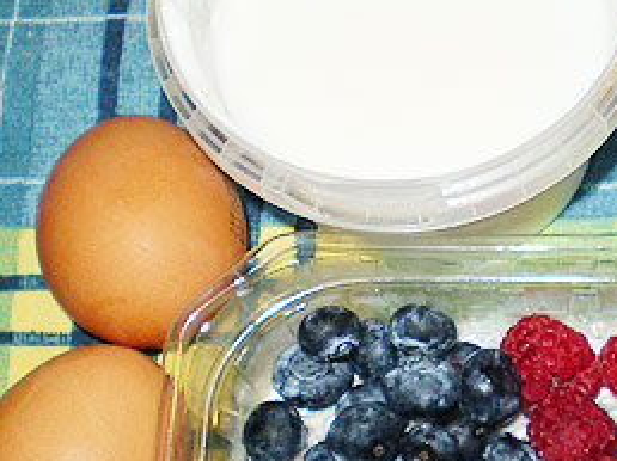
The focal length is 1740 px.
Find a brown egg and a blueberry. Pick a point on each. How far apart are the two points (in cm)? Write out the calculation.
Brown egg: pixel (135, 228), depth ≈ 36.9 cm
Blueberry: pixel (309, 378), depth ≈ 37.0 cm
Difference across the image ≈ 4.9 cm
Depth difference = 37.0 − 36.9 = 0.1 cm
Straight-line distance = √(difference across the image² + depth difference²) = √(4.9² + 0.1²) = 4.9 cm
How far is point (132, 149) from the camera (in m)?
0.38
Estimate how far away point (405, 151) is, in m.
0.37
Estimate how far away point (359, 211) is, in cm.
35.7
